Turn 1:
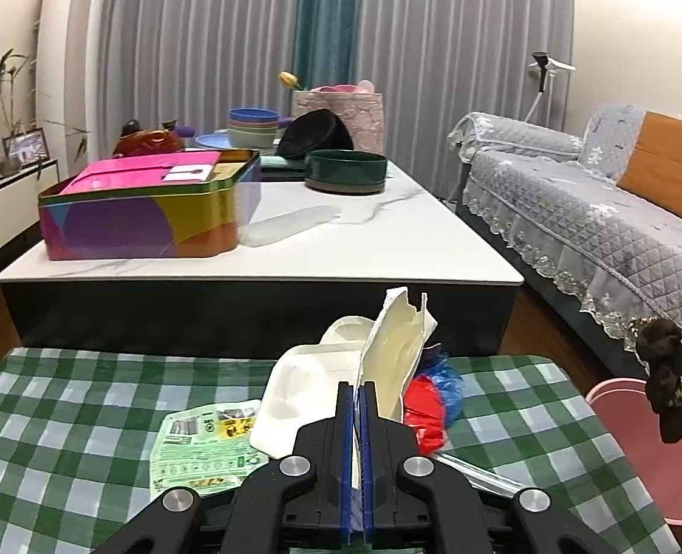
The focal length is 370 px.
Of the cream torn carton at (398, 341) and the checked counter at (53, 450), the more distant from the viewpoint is the checked counter.
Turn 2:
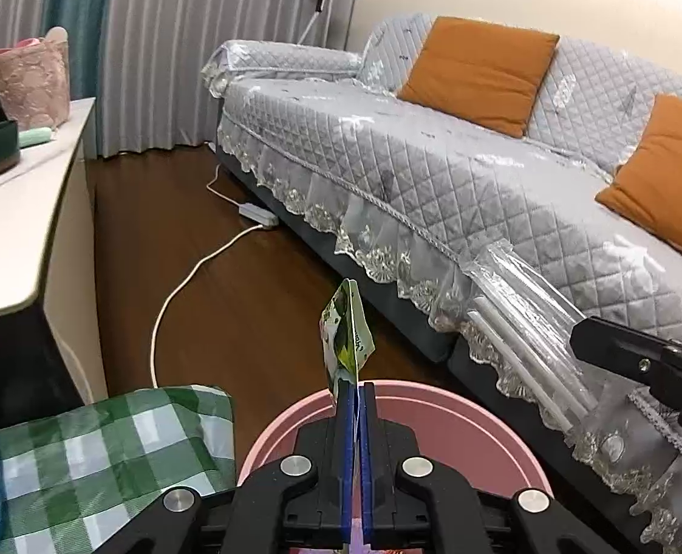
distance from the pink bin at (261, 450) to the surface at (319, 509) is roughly 21.1cm
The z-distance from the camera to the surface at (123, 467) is 18.4cm.
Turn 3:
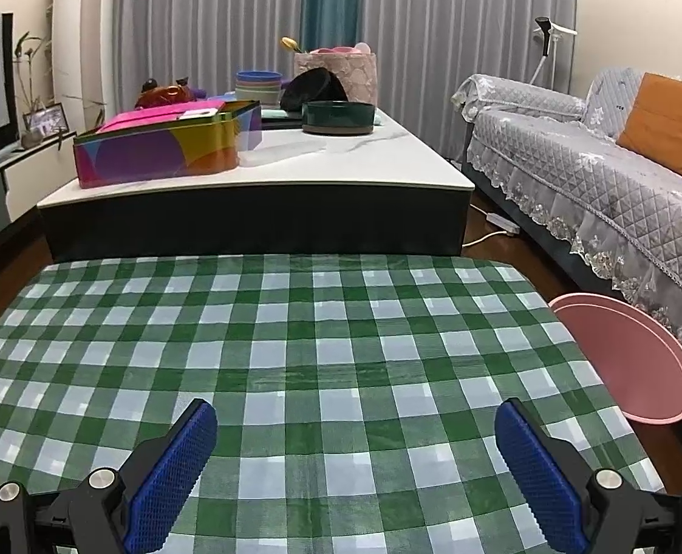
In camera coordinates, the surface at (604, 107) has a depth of 141.3cm.
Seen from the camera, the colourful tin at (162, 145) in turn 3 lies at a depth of 41.1cm.
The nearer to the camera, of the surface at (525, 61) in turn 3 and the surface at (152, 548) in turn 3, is the surface at (152, 548) in turn 3.
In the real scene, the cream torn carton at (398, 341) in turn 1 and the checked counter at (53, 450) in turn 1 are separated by 31.8cm, point to point.
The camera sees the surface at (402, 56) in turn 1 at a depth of 187.0cm.
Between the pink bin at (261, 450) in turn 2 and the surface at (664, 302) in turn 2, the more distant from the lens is the surface at (664, 302) in turn 2.
